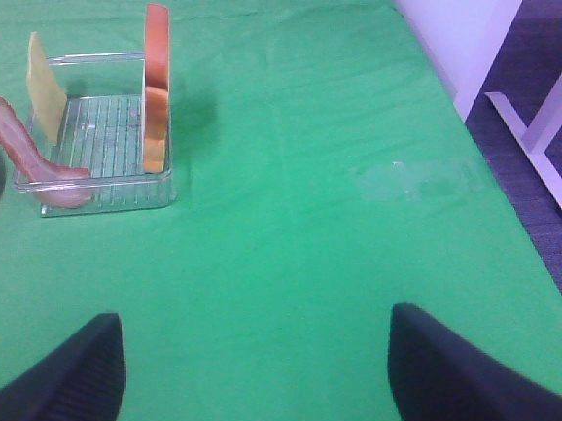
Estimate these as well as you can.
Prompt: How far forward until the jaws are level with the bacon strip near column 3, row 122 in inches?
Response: 12

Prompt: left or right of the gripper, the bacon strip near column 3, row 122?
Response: left

